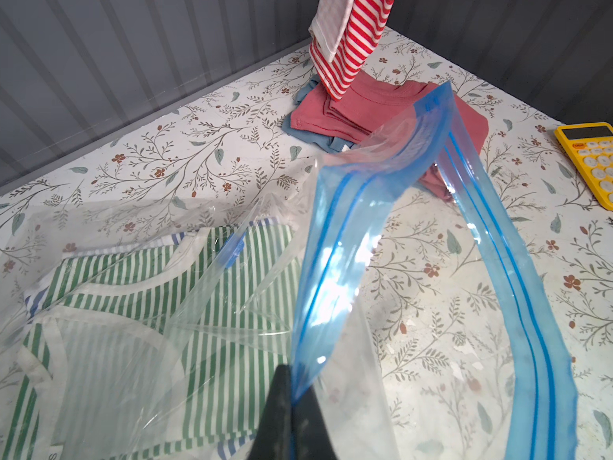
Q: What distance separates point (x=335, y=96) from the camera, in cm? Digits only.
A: 40.0
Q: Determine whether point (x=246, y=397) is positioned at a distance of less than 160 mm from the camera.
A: no
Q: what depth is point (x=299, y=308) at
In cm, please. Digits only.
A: 8.6
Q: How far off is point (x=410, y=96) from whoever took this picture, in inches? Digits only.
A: 17.7
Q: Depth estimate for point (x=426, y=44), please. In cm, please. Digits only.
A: 59.7
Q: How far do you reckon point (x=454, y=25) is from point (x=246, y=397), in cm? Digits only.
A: 69.9
